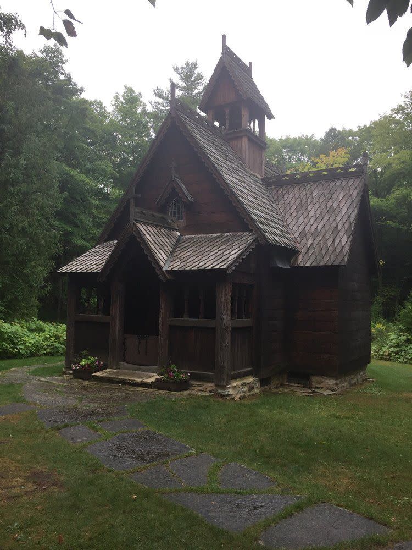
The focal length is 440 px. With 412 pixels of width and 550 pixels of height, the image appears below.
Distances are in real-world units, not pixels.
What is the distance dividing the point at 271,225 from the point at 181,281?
10.8 ft

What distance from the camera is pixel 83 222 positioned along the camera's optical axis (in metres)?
30.9

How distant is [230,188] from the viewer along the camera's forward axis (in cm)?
1209

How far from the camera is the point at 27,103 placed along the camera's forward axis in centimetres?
2395

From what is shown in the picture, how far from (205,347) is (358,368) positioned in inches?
258

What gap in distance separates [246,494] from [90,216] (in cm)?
2969

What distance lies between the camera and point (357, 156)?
139 feet

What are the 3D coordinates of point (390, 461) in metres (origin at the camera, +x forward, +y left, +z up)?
(6.60, -2.76, -2.78)

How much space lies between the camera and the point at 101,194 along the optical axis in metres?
36.5

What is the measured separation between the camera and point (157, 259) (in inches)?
437

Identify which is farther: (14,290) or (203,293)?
(14,290)

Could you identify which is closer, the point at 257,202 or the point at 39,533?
the point at 39,533

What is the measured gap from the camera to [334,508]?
4.80 meters

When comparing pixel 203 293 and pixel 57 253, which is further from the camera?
pixel 57 253

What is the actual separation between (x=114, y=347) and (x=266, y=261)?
16.0 feet

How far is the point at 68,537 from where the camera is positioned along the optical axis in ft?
12.9

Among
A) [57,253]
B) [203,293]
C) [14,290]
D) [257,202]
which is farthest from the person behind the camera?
[57,253]

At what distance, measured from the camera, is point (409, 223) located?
32344mm

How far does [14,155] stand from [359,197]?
18.1 m

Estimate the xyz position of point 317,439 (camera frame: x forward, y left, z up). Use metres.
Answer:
(7.51, -1.89, -2.79)

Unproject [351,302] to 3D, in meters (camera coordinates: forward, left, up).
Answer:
(13.96, -4.59, -0.86)

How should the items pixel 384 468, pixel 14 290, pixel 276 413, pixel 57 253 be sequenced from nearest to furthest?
1. pixel 384 468
2. pixel 276 413
3. pixel 14 290
4. pixel 57 253

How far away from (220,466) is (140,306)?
878 cm
